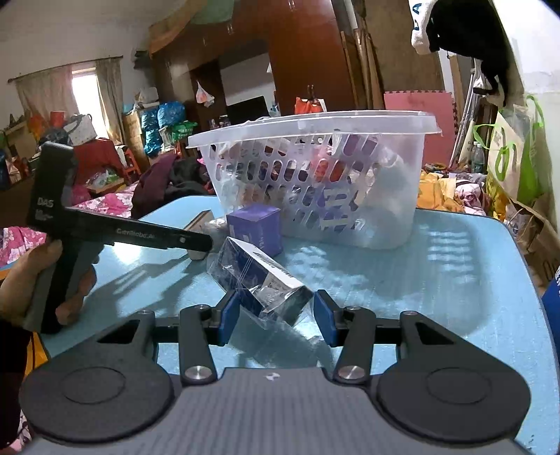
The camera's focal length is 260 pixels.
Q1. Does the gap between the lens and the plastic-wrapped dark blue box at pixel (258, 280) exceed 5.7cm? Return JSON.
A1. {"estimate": true}

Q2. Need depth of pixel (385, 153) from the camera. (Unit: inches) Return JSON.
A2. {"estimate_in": 7.7}

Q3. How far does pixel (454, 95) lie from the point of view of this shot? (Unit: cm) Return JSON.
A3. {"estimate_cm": 192.0}

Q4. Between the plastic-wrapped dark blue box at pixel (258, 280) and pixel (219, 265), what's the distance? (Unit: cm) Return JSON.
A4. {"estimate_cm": 3.6}

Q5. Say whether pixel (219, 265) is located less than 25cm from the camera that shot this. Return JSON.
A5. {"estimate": true}

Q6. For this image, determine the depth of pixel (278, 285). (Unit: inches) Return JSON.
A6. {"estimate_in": 5.2}

